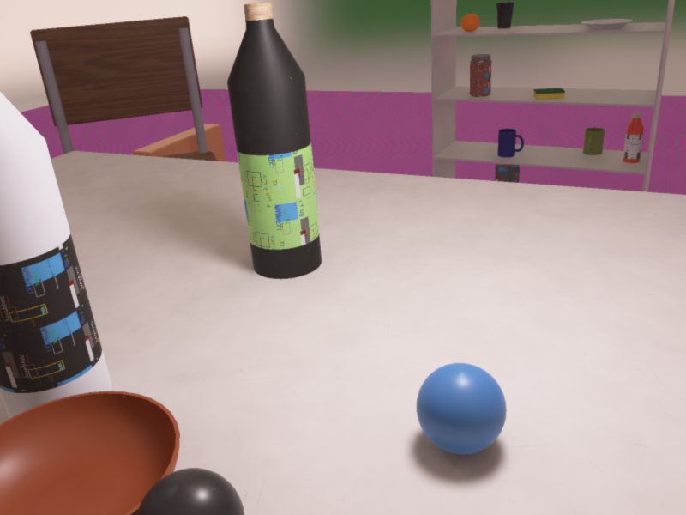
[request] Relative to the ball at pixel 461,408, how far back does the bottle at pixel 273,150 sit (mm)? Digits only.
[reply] 259
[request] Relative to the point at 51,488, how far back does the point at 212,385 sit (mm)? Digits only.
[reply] 110
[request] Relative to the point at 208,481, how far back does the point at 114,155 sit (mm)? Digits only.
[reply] 1000
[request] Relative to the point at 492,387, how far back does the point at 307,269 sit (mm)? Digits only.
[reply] 319
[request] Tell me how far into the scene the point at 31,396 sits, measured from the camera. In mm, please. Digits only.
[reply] 515
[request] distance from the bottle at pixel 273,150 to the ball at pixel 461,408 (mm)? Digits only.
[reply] 378
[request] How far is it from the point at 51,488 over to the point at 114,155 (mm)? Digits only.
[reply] 1038
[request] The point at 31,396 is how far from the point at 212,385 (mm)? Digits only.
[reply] 149
